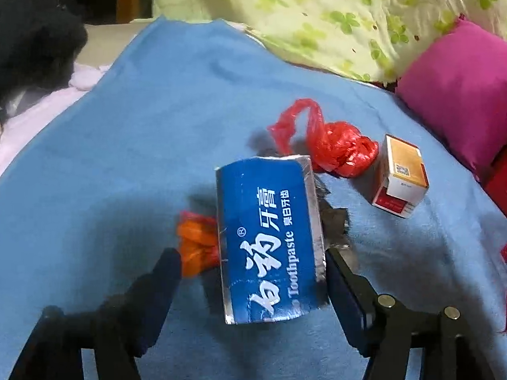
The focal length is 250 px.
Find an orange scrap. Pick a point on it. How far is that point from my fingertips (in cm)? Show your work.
Where the fingertips would meet: pixel (248, 251), depth ≈ 13.1 cm
Orange scrap: pixel (198, 243), depth ≈ 16.6 cm
Forward = object depth - fingertip depth = 16.6 - 13.1 = 3.5 cm
Right of the fingertips ≈ -3.5 cm
Down from the fingertips ≈ 0.4 cm
Straight-line distance = sqrt(forward^2 + right^2 + down^2) = sqrt(3.5^2 + (-3.5)^2 + 0.4^2) = 5.0 cm
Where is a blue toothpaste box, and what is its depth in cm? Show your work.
Location: (270, 235)
Opposite edges: (219, 242), (323, 236)
Size in pixels = sqrt((323 - 219)^2 + (242 - 236)^2) = 104 px
Physical size ≈ 4.9 cm
Distance from the camera = focal length * physical size / size in pixels = 250 * 4.9 / 104 = 11.8 cm
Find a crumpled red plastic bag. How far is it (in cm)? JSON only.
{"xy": [334, 147], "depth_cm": 23.7}
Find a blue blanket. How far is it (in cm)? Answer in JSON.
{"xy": [130, 155], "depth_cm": 24.3}
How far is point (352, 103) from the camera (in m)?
0.417
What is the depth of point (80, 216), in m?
0.178
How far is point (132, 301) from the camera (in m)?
0.072
